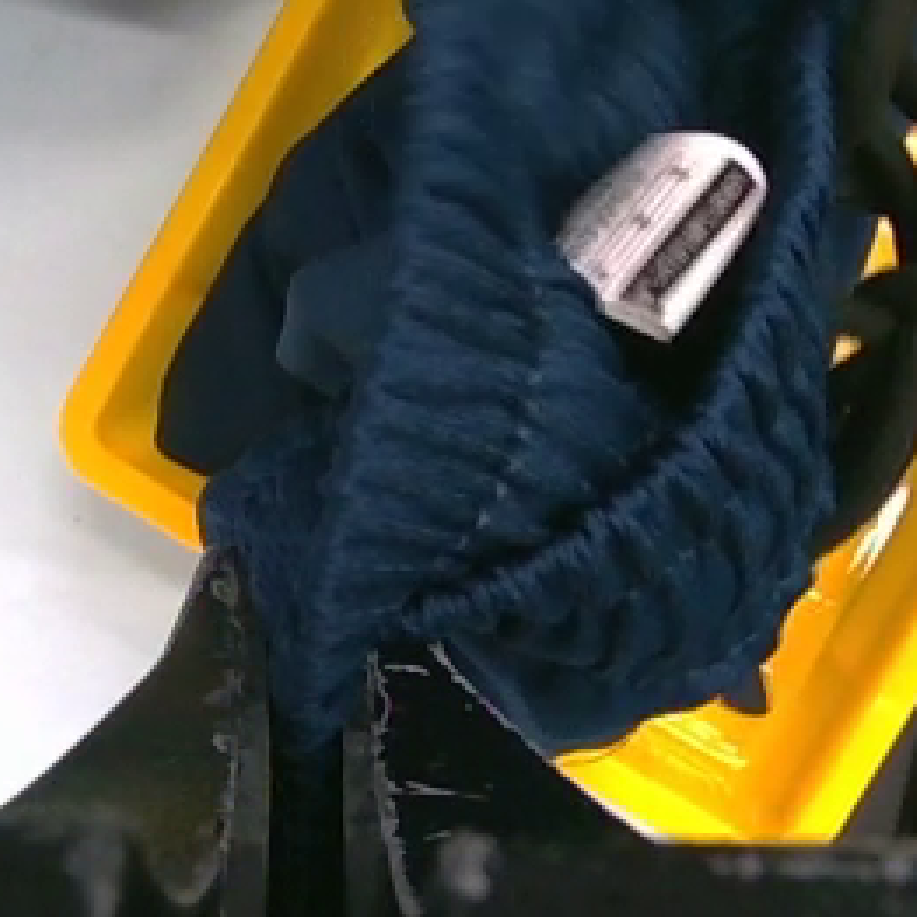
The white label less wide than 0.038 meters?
Yes
